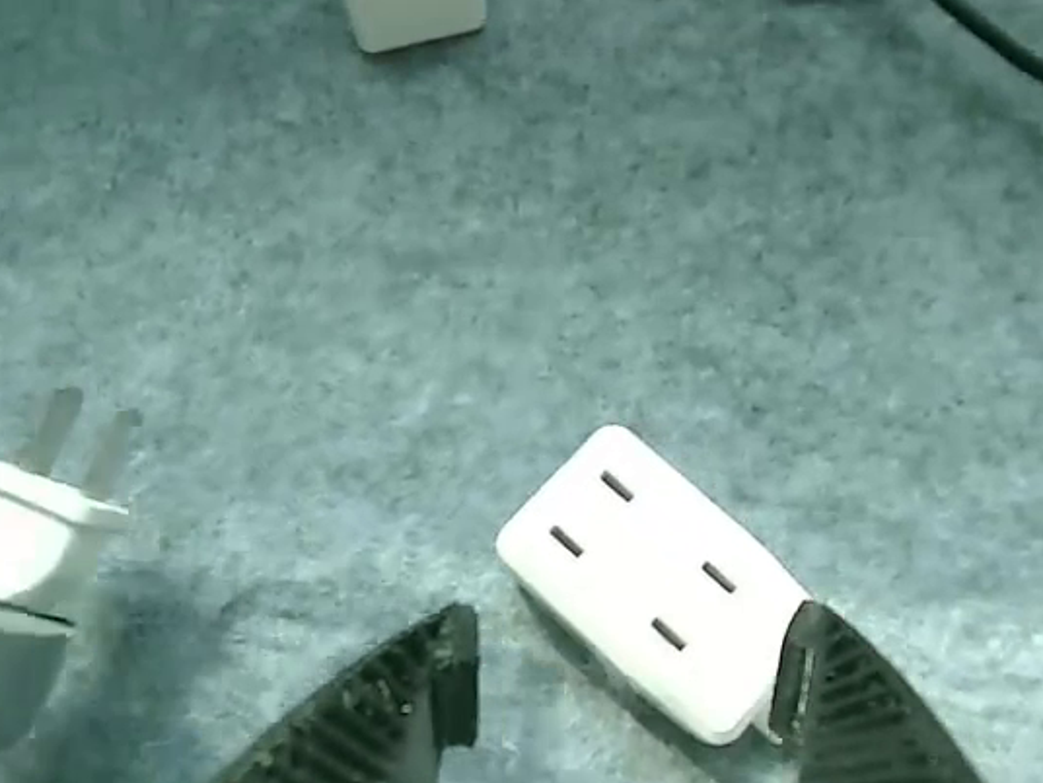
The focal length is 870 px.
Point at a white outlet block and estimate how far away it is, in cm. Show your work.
Location: (660, 585)
Opposite edges: (607, 661), (734, 521)
Size in the image = √((734 − 607)² + (661 − 521)²) = 189 px
True size ≈ 3.0 cm
Depth = focal length × true size / size in the image = 870 × 3.0 / 189 = 13.8 cm
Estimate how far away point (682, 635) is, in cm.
13.7
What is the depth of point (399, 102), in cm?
19.3
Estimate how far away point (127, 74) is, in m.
0.200
